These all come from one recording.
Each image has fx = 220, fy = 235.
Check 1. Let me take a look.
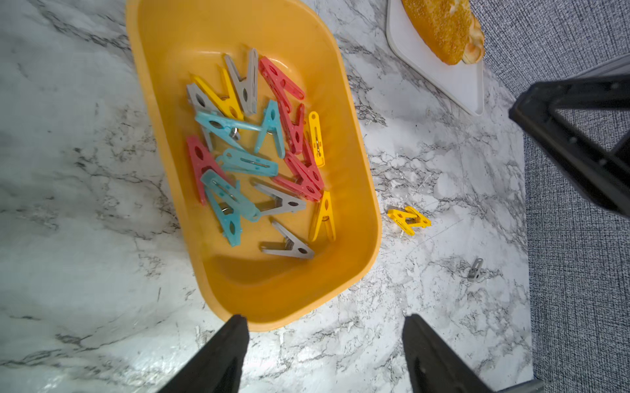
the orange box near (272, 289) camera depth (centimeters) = 20.3
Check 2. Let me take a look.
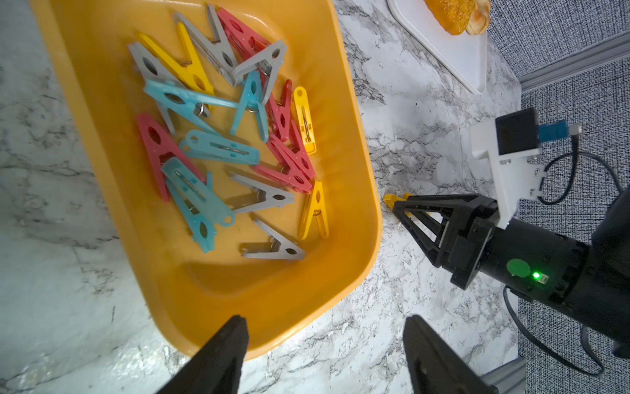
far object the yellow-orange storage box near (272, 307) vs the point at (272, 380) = point at (272, 380)
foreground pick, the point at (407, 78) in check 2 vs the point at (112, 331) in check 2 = point at (112, 331) in check 2
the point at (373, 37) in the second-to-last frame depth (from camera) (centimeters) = 33.3
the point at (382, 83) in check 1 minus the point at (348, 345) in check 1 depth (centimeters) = 7.5
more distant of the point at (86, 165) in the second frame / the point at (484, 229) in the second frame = point at (484, 229) in the second frame
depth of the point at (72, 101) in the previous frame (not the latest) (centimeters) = 15.8
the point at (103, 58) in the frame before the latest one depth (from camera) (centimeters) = 16.9
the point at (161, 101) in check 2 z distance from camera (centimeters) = 13.9
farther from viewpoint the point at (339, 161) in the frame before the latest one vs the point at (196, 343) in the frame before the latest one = point at (339, 161) in the frame before the latest one
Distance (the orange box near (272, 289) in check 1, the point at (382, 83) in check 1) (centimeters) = 30.9
